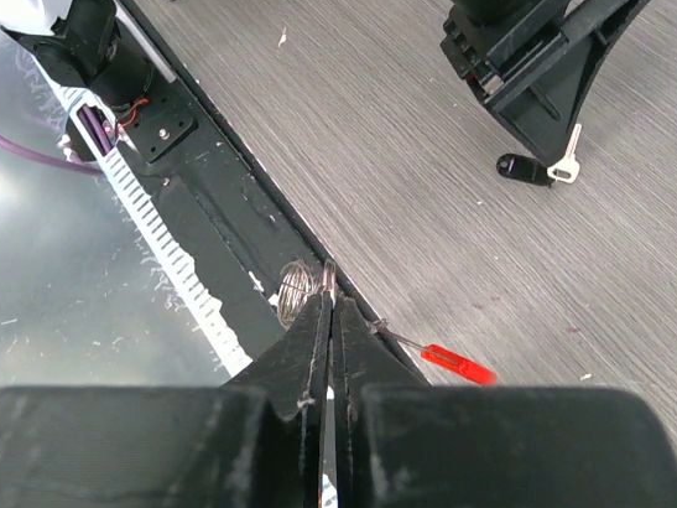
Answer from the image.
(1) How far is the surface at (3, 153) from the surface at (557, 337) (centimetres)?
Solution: Straight line: 63.8 cm.
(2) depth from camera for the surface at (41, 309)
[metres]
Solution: Maybe 0.513 m.
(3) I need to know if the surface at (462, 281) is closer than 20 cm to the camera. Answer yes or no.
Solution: no
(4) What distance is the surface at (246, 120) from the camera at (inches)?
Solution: Its depth is about 19.4 in.
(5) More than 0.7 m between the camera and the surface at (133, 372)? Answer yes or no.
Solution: no
